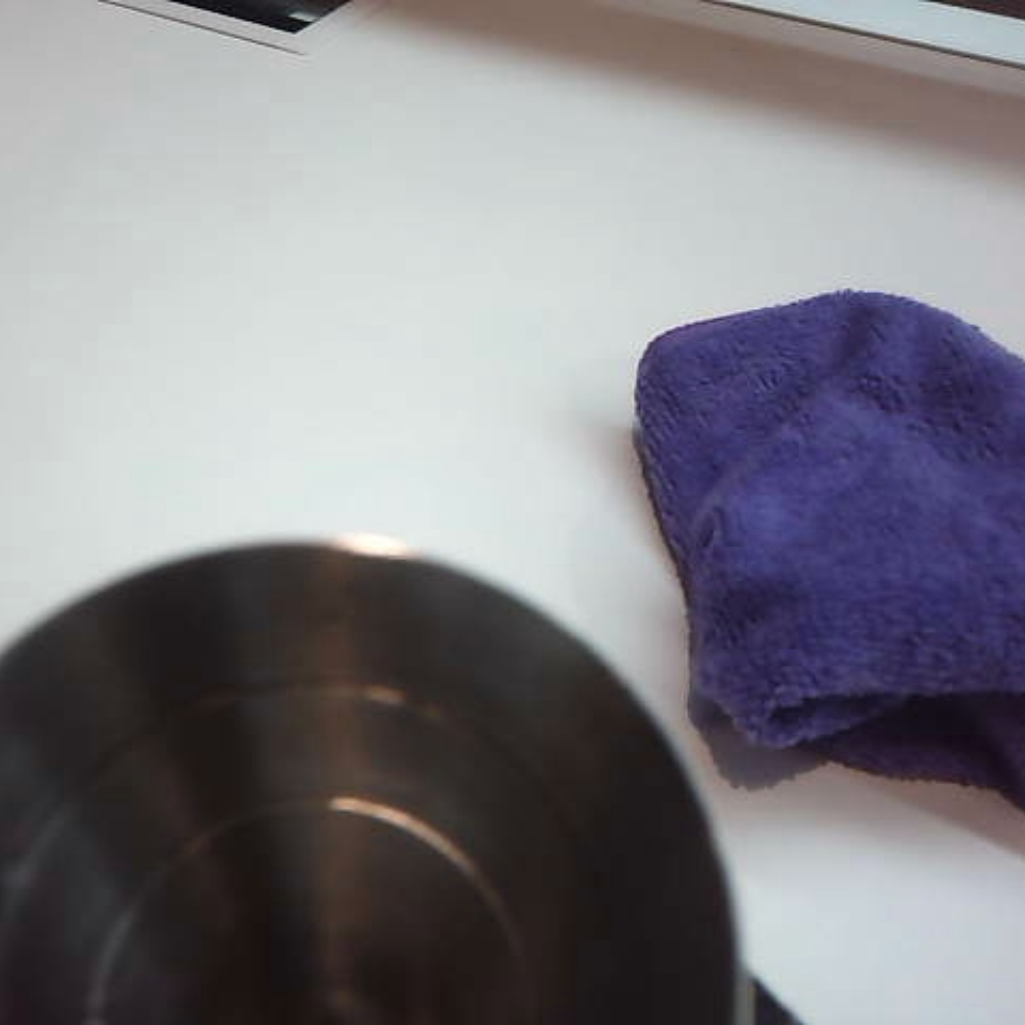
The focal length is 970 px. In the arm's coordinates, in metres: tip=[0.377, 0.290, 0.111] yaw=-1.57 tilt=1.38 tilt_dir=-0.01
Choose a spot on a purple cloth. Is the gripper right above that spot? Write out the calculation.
Purple cloth: pixel (848, 449)
Spot straight below the gripper: below the picture
Gap right in the picture ≈ 0.103 m
Gap up in the picture ≈ 0.113 m
Picture right, in the arm's axes = (cos(yaw), sin(yaw)) = (cos(-1.57), sin(-1.57)) = (0.001, -1.000)
Picture up, in the arm's axes = (-sin(yaw), cos(yaw)) = (1.000, 0.001)
Move = gap right × picture right + gap up × picture up = 0.103 × (0.001, -1.000) + 0.113 × (1.000, 0.001) = (0.113, -0.103) m
New position = tip + move = (0.377, 0.290) + (0.113, -0.103) = (0.490, 0.187) m
Length of the move = √(0.113² + (-0.103)²) = 0.153 m
Lined up (within 0.02 m)? 0.153 ≥ 0.02, so no
